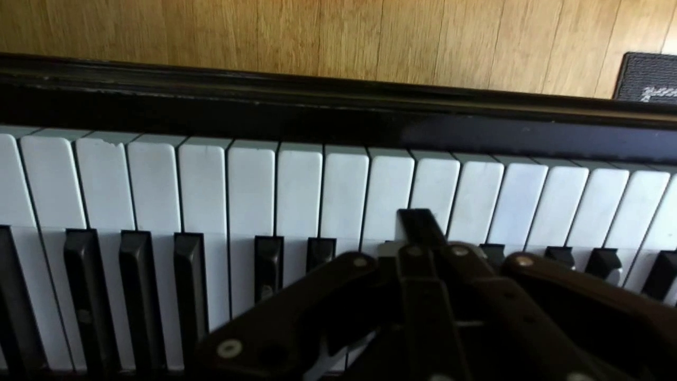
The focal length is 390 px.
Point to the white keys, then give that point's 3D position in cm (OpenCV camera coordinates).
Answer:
(341, 196), at (0.0, 0.3, 20.2)

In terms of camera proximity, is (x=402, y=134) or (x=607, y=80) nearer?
(x=402, y=134)

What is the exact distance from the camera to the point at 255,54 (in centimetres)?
87.3

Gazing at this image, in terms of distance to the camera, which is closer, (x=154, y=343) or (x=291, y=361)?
(x=291, y=361)

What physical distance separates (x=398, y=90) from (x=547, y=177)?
9.9 centimetres

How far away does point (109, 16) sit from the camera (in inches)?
32.57

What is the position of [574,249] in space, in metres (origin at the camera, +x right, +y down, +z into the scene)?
(0.135, 0.033, 0.224)

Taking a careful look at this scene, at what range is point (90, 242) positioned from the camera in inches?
7.77

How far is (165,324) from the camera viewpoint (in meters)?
0.223

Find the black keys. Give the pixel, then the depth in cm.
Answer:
(269, 264), 20.5 cm

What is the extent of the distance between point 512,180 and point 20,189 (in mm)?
246

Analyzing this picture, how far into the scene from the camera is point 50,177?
187 mm

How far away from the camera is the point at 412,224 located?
151 mm

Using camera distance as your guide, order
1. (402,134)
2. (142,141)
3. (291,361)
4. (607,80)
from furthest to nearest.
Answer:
(607,80)
(402,134)
(142,141)
(291,361)

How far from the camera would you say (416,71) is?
2.972ft

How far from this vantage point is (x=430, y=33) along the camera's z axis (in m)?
0.877

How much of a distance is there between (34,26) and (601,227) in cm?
107.0

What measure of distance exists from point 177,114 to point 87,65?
0.273ft

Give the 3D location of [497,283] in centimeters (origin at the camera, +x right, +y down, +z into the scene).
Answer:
(4.1, 2.4, 10.2)
